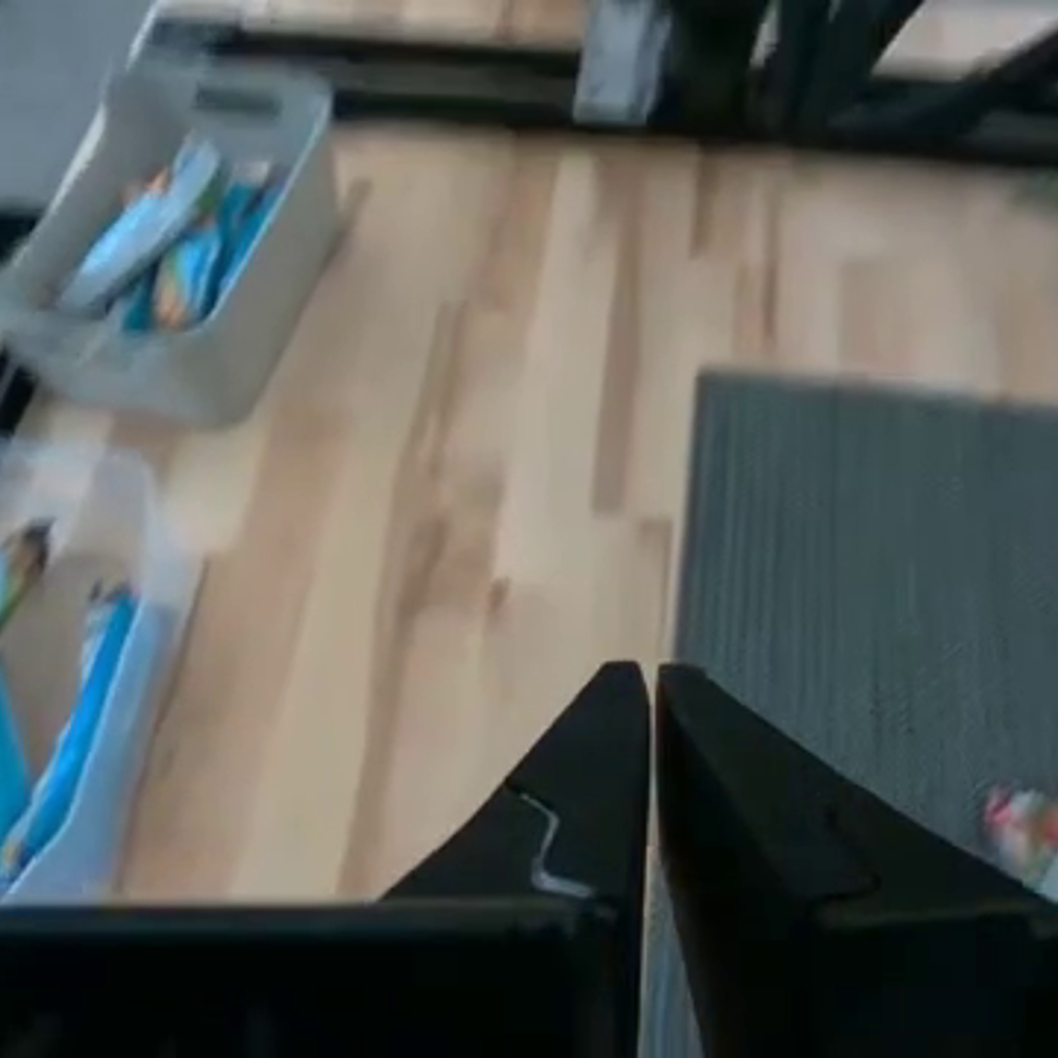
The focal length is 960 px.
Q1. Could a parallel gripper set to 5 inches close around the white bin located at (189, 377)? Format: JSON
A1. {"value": false}

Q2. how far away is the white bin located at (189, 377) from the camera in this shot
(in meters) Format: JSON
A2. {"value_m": 0.474}

